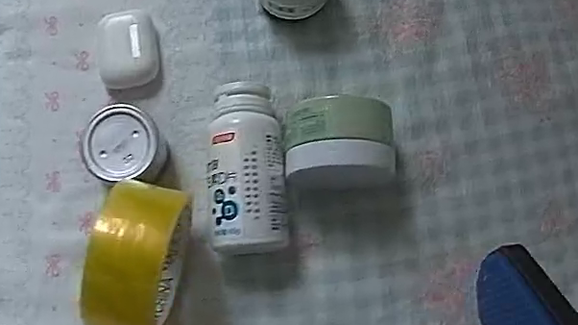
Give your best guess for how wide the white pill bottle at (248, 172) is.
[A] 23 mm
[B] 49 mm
B

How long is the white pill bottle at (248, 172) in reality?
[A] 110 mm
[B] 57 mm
A

